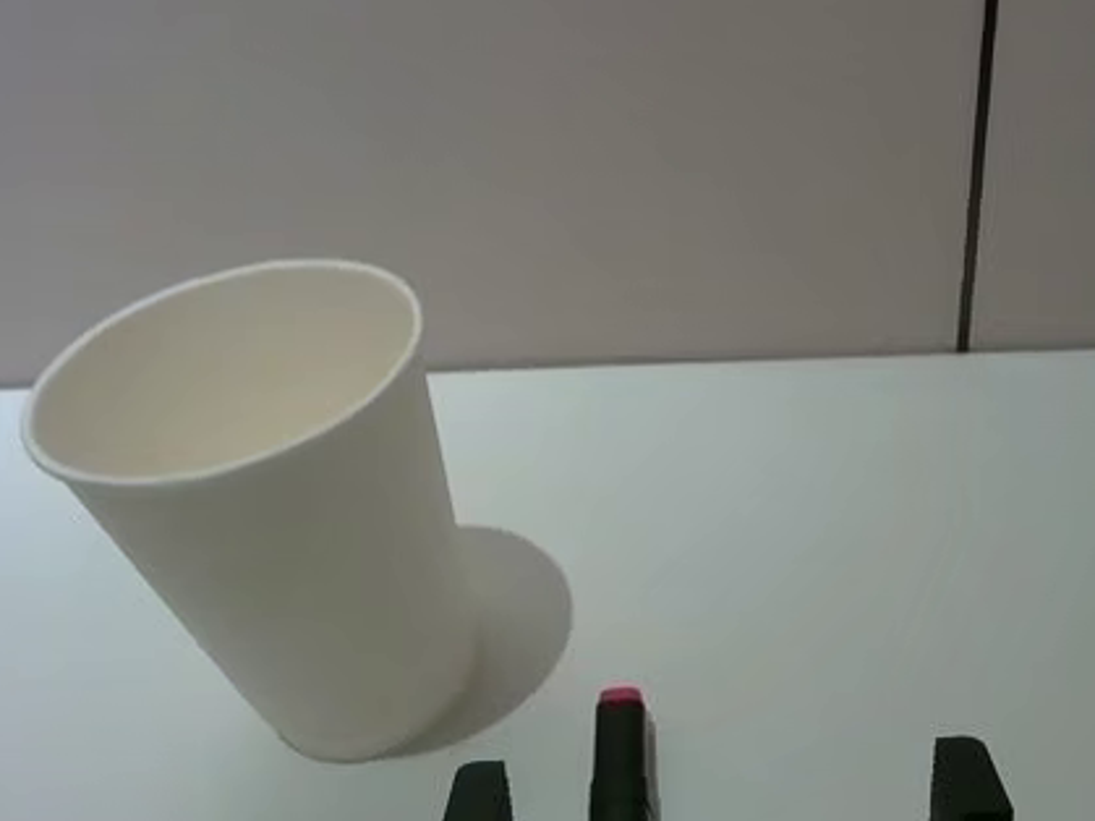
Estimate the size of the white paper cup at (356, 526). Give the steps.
Physical span ≈ 12.5 cm
Opposite edges: (152, 297), (472, 656)
Span in the image = √((472 − 152)² + (656 − 297)²) = 481 px
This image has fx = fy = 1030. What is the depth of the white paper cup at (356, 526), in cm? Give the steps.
Distance from the camera = focal length × physical span ÷ span in the image = 1030 × 12.5 ÷ 481 = 26.8 cm
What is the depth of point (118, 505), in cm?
20.5
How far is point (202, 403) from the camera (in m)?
0.27
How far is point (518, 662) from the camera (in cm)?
30.3
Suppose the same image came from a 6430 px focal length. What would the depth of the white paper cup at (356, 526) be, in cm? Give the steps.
Distance from the camera = focal length × physical span ÷ span in the image = 6430 × 12.5 ÷ 481 = 167.1 cm
